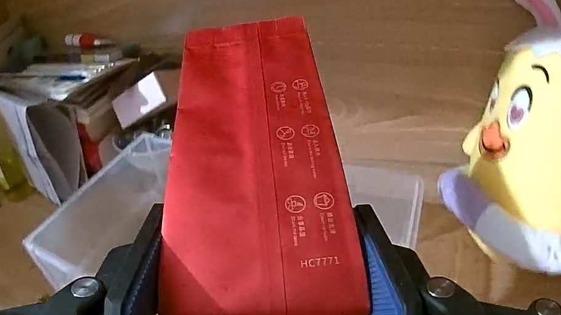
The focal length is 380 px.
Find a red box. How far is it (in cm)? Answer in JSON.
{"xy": [260, 263], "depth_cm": 9.3}
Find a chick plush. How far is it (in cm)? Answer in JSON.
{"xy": [545, 190], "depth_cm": 18.8}
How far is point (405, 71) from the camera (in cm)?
34.9
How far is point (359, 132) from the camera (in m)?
0.40
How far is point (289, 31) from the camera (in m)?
0.16
